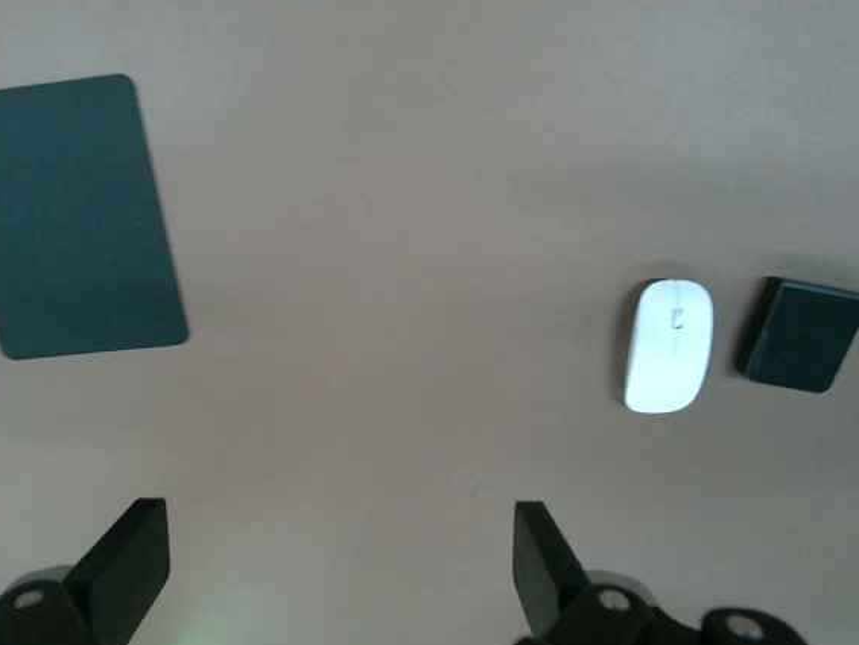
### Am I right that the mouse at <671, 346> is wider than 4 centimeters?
yes

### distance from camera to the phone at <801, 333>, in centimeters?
45.2

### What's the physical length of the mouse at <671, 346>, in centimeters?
10.9

